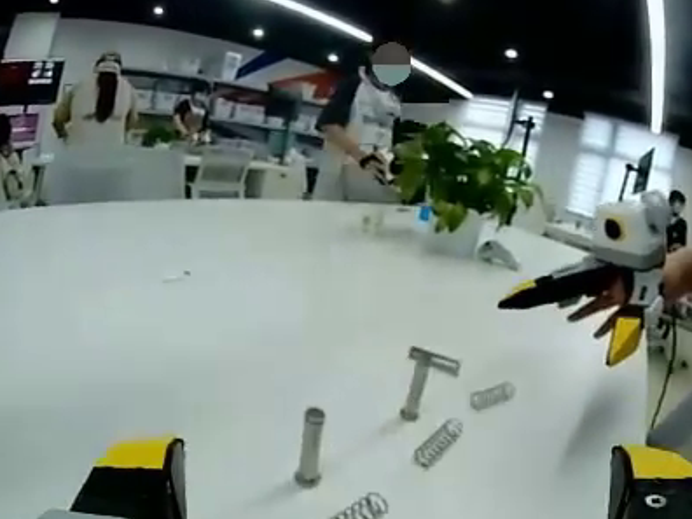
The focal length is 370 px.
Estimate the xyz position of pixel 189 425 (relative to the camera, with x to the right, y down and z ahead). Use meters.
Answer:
(-0.119, 0.117, 0.235)

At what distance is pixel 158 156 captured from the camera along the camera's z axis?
1096mm

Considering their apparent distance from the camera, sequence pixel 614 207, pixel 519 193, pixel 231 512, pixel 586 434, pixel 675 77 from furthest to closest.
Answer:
pixel 675 77 > pixel 519 193 > pixel 614 207 > pixel 586 434 > pixel 231 512

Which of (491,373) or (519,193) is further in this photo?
(519,193)

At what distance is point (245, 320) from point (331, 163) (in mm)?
1299

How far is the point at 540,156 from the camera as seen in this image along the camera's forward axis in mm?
4579

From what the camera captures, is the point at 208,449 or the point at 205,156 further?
the point at 205,156

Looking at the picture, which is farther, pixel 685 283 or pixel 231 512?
pixel 685 283

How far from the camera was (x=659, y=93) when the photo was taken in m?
2.354

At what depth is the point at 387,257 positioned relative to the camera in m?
0.784

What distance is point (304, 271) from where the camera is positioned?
608 millimetres

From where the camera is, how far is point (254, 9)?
4148 mm

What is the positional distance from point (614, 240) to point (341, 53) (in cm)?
588.7

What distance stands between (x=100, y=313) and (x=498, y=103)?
5.651 meters

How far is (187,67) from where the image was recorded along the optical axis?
427.3cm

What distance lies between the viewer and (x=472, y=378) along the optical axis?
35.7 centimetres

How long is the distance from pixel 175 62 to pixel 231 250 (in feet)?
16.106

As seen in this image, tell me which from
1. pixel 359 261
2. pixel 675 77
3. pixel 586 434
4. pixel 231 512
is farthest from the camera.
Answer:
pixel 675 77

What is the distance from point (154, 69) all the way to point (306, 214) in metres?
4.515

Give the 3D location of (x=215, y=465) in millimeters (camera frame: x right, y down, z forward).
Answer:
(-90, 131, 204)

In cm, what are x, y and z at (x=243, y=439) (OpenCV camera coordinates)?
(-7.7, 12.5, 23.4)

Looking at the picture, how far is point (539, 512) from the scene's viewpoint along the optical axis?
0.182 metres

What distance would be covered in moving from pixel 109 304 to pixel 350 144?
125.7 cm
